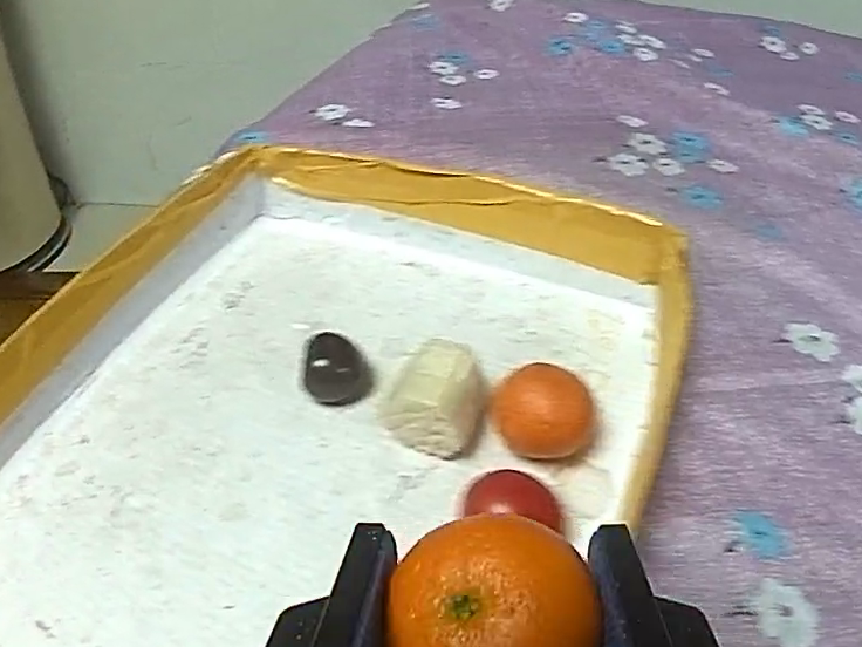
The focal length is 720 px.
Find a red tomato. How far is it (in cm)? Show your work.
Position in the image: (501, 492)
Opposite edges: (468, 488), (560, 505)
Apparent size = √((560 − 468)² + (505 − 488)²) = 94 px
Real size ≈ 2.7 cm
Depth = focal length × real size ÷ apparent size = 720 × 2.7 ÷ 94 = 20.7 cm
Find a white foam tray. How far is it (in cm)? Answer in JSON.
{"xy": [190, 497], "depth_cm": 22.4}
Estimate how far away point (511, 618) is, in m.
0.093
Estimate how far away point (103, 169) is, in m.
1.740
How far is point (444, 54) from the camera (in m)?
0.537
